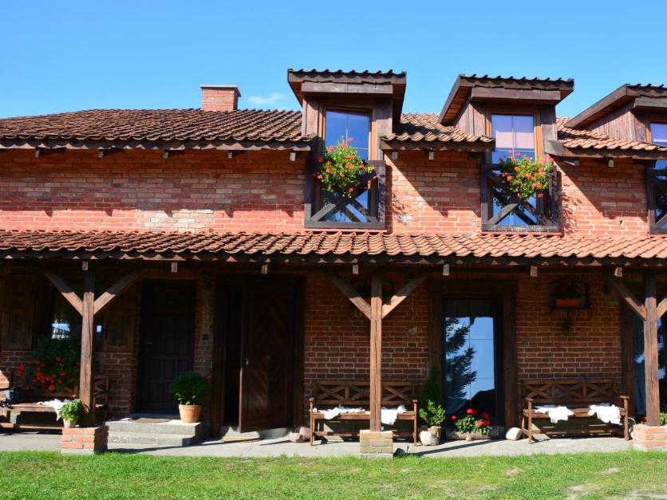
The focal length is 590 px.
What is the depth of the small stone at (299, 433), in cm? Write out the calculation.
Endpoints: (287, 435), (309, 435)
Real size: about 34.5 cm
Size in the image = 309 - 287 = 22 px
Distance = focal length * real size / size in the image = 590 * 34.5 / 22 = 925.2 cm
